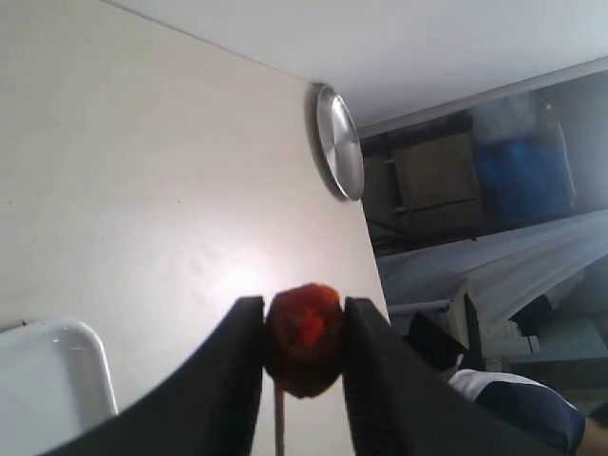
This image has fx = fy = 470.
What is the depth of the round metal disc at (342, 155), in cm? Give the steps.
Real size ≈ 20.5 cm
Opposite edges: (325, 86), (354, 199)
Size in pixels = √((354 − 325)² + (199 − 86)²) = 117 px
Depth = focal length × real size / size in pixels = 470 × 20.5 / 117 = 82.4 cm
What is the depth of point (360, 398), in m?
0.096
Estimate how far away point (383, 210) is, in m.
3.647
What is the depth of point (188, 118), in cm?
44.5
